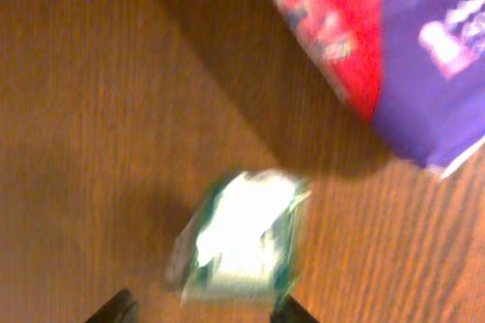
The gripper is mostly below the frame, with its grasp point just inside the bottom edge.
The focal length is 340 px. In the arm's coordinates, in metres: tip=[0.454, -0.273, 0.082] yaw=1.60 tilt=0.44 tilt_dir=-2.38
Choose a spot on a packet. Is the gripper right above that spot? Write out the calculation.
Packet: at (426, 61)
Going straight down, the gripper lands at: (251, 235)
Offset right in the picture ≈ 0.061 m
Offset up in the picture ≈ 0.072 m
Picture right, in the arm's axes = (cos(yaw), sin(yaw)) = (cos(1.60), sin(1.60)) = (-0.029, 1.000)
Picture up, in the arm's axes = (-sin(yaw), cos(yaw)) = (-1.000, -0.029)
Move = offset right · picture right + offset up · picture up = 0.061 · (-0.029, 1.000) + 0.072 · (-1.000, -0.029) = (-0.074, 0.059) m
Target = tip + move = (0.454, -0.273) + (-0.074, 0.059) = (0.380, -0.214) m
Length of the move = √((-0.074)² + 0.059²) = 0.095 m
Lined up (within 0.02 m)? 0.095 ≥ 0.02, so no
